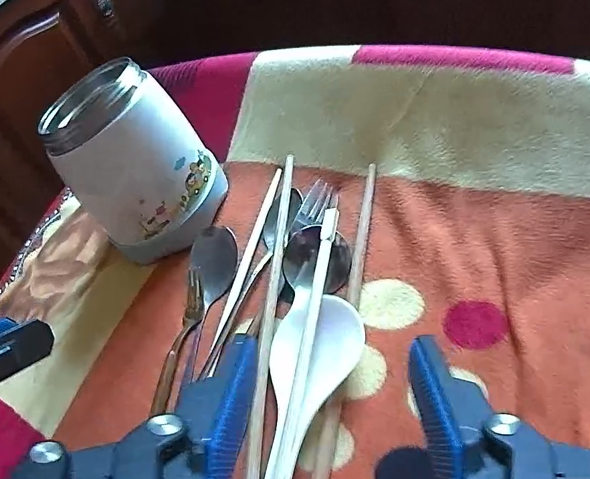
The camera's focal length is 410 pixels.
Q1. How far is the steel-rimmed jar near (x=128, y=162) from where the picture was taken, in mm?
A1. 244 mm

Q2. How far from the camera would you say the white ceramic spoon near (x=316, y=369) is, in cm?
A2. 19.6 cm

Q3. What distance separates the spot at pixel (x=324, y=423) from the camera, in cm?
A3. 18.9 cm

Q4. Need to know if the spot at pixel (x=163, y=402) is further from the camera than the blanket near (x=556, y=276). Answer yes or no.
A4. yes

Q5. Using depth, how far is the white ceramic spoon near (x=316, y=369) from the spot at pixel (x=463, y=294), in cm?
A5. 8.8 cm

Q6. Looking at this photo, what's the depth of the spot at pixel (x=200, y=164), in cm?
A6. 29.0 cm

